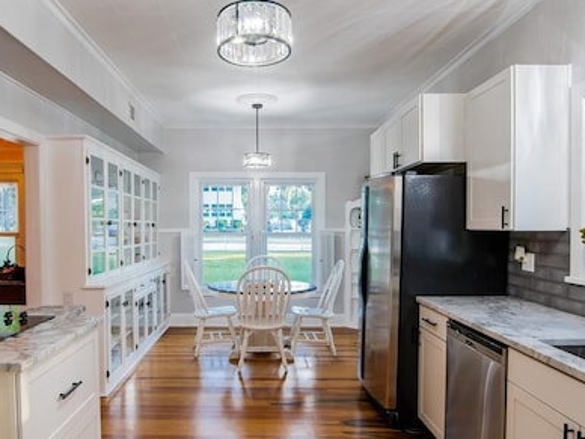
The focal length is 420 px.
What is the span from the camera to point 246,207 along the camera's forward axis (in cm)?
574

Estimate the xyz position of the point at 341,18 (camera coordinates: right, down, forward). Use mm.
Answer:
(312, -1314, 2878)

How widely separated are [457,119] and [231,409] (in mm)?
2552

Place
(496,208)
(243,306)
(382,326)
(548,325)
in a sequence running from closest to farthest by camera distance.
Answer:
(548,325) < (496,208) < (382,326) < (243,306)

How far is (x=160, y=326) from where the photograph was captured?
16.2 feet

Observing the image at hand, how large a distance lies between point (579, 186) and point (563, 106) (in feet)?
1.42

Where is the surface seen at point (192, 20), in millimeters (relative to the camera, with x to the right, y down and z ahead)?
(-675, -1315, 2835)

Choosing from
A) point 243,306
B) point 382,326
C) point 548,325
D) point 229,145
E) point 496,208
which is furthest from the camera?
point 229,145

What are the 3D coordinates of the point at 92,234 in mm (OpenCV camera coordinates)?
(-1562, 121, 3192)

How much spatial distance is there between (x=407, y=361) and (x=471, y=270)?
72cm

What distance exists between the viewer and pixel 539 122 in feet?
7.69

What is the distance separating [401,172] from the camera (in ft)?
11.7

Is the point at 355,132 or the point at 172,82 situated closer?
the point at 172,82

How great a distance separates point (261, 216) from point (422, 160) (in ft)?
10.2

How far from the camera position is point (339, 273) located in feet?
14.2

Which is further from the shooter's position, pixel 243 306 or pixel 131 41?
pixel 243 306

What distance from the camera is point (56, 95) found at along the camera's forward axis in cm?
300

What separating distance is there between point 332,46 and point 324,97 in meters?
1.27

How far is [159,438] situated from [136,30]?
272cm

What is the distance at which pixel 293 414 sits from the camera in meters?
2.95

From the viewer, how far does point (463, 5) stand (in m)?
2.77

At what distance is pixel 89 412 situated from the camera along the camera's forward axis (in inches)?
78.6

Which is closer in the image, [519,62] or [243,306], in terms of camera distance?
[519,62]
